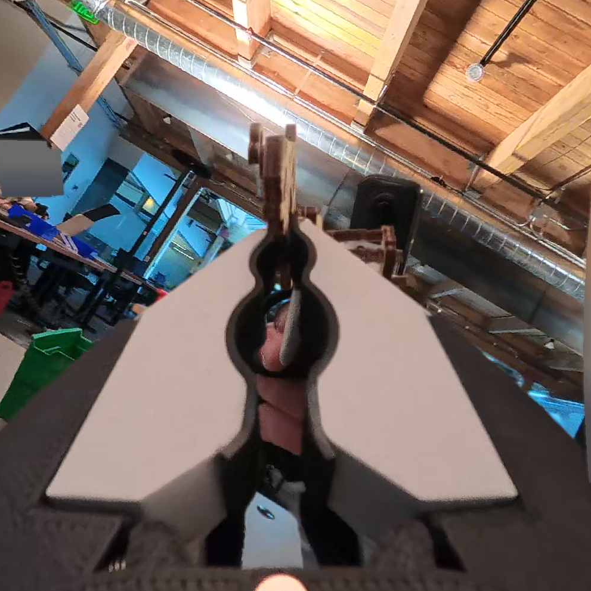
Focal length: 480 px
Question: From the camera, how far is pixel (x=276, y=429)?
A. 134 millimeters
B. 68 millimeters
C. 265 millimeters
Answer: C. 265 millimeters

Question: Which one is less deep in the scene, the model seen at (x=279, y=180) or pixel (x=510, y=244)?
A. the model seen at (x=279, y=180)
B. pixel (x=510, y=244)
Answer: A. the model seen at (x=279, y=180)

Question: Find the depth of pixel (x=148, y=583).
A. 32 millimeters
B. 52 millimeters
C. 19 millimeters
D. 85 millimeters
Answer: B. 52 millimeters

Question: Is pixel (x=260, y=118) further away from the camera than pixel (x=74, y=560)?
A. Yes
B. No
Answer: A. Yes

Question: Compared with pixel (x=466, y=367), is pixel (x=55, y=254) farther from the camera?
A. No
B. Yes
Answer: B. Yes

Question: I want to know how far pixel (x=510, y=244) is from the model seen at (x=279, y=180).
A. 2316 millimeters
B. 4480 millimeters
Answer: B. 4480 millimeters

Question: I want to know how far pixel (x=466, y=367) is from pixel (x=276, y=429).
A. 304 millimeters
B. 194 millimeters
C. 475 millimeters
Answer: B. 194 millimeters

